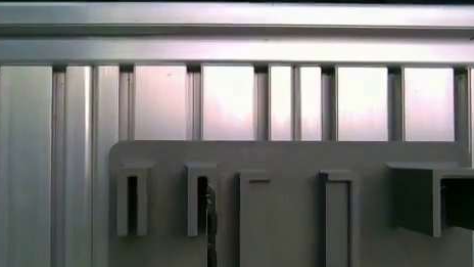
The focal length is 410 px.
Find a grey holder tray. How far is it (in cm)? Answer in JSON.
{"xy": [345, 236], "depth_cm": 22.0}
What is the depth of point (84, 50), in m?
0.236
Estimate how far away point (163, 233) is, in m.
0.229
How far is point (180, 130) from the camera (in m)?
0.235
